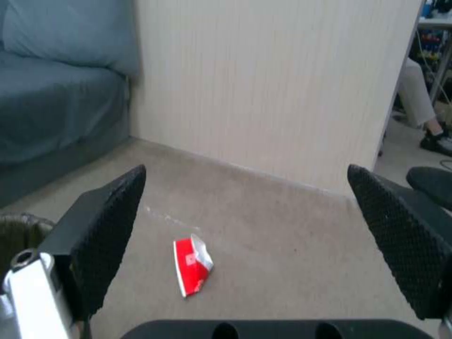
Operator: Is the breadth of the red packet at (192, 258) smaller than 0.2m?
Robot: yes
